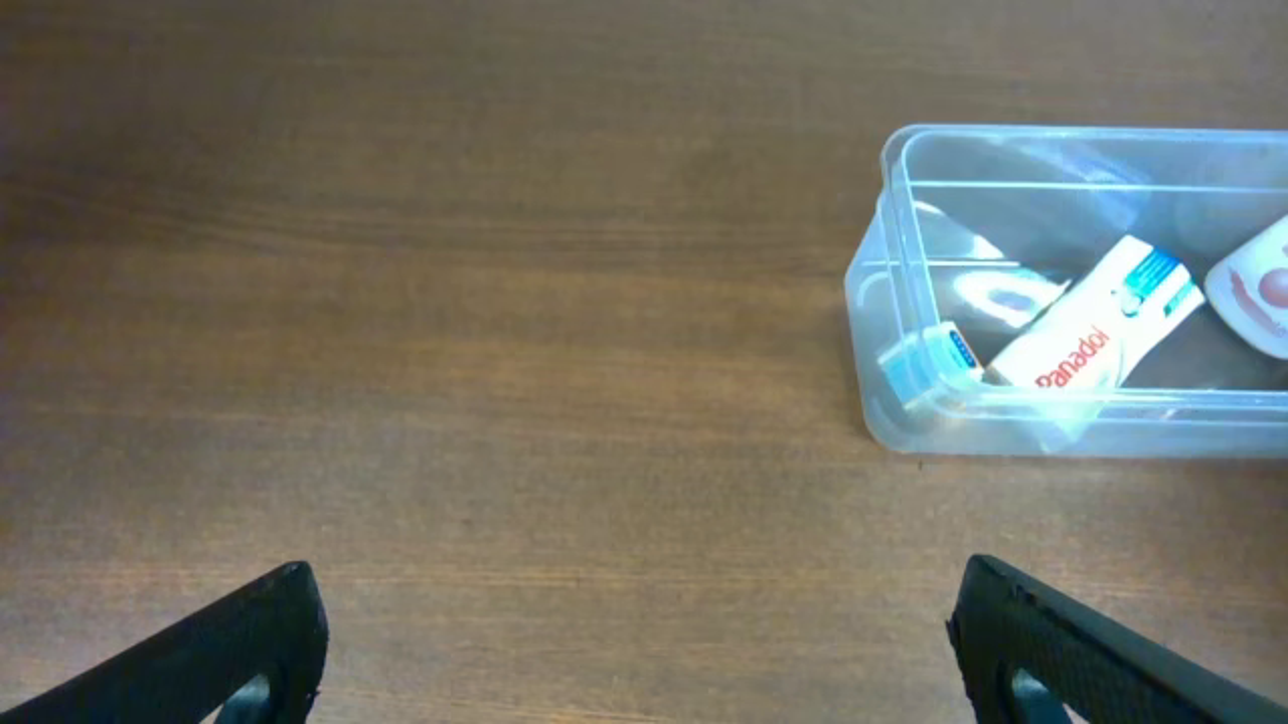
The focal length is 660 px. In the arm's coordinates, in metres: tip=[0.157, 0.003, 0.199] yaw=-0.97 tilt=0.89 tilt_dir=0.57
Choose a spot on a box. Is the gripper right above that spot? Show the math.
Box: at (1009, 204)
Going straight down, the gripper lands at: (624, 643)
Gap right in the picture ≈ 0.192 m
Gap up in the picture ≈ 0.208 m
Picture right, in the arm's axes = (cos(yaw), sin(yaw)) = (cos(-0.97), sin(-0.97)) = (0.565, -0.825)
Picture up, in the arm's axes = (-sin(yaw), cos(yaw)) = (0.825, 0.565)
Move = gap right * picture right + gap up * picture up = 0.192 * (0.565, -0.825) + 0.208 * (0.825, 0.565) = (0.280, -0.041) m
Target = tip + move = (0.157, 0.003) + (0.280, -0.041) = (0.437, -0.038) m
Length of the move = sqrt(0.280^2 + (-0.041)^2) = 0.283 m
Lined up (within 0.02 m)? 0.283 >= 0.02, so no
